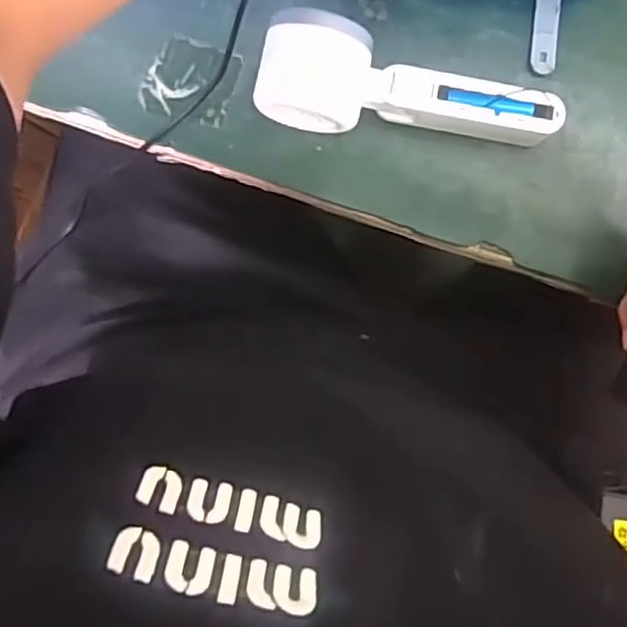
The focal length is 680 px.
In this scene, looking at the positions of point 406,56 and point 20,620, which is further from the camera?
point 406,56

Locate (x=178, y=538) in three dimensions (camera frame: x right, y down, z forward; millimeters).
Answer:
(-40, 67, 235)

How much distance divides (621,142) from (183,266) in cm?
33.5

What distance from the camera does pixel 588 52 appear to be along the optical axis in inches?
15.32

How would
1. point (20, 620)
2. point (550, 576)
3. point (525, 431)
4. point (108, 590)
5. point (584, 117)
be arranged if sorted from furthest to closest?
point (525, 431), point (584, 117), point (550, 576), point (108, 590), point (20, 620)

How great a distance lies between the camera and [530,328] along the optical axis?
49.9 cm

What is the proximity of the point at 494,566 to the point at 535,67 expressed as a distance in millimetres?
272

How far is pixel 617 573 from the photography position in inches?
13.28

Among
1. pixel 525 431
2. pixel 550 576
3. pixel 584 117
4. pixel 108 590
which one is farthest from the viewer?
pixel 525 431

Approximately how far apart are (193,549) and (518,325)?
333 mm

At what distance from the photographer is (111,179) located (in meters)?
0.532

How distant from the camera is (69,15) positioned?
0.265 metres

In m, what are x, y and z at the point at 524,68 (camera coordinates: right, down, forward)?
(0.128, -0.148, 0.382)

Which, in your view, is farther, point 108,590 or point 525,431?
point 525,431

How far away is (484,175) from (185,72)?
0.619 ft

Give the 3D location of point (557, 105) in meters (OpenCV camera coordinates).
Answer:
(0.134, -0.114, 0.348)

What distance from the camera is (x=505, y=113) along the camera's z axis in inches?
13.72

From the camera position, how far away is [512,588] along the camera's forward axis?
0.318m

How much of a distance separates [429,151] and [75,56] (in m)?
0.215

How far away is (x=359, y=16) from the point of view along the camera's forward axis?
393 mm

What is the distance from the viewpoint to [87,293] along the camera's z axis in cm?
52.5

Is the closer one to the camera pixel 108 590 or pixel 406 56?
pixel 108 590

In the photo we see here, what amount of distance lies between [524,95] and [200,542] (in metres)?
0.266
